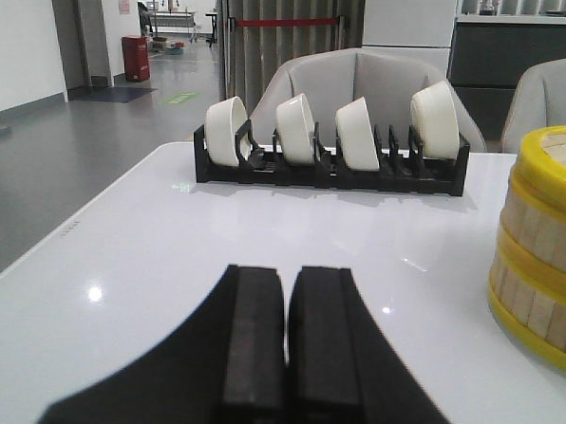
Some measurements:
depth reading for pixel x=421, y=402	7.2 centimetres
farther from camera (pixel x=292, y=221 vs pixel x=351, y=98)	pixel x=351, y=98
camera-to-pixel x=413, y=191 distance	69.0 centimetres
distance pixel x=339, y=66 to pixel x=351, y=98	7.4 centimetres
